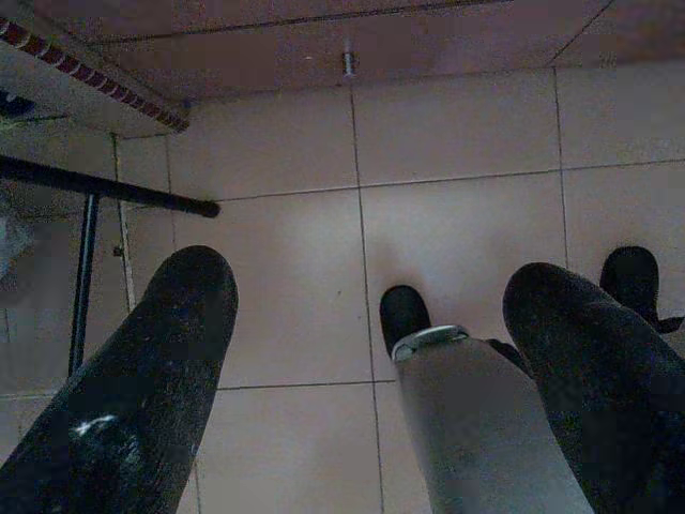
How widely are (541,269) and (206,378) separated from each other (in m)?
0.074

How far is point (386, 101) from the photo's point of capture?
61.6cm

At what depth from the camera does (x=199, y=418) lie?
7.7 cm

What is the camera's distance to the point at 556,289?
0.087 meters

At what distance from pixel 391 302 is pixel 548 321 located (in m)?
0.553

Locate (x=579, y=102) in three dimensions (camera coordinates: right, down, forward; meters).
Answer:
(0.327, -0.217, 0.605)

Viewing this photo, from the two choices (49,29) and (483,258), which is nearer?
(49,29)

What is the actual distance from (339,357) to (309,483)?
0.207 m

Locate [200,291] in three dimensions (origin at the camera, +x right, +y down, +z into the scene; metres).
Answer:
(-0.028, 0.007, 0.082)

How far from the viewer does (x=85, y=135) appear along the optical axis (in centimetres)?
65.8

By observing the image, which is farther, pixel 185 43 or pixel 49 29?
pixel 185 43

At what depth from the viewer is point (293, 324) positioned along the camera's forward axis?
653 mm

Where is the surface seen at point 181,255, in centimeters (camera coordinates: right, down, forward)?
(-3.5, 0.0, 9.1)

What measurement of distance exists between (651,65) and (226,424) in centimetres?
80.8

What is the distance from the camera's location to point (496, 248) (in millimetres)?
625

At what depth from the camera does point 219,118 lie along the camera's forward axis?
25.19 inches

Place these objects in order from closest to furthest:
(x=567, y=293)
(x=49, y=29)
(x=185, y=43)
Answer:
1. (x=567, y=293)
2. (x=49, y=29)
3. (x=185, y=43)

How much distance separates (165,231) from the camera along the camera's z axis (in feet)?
2.163

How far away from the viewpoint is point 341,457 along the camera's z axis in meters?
0.662

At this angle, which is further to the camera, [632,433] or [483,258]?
[483,258]

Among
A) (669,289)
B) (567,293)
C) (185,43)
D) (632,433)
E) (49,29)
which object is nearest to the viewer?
(632,433)

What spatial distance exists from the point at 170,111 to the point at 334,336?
40.0 centimetres

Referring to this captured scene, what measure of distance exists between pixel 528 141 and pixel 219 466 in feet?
2.219
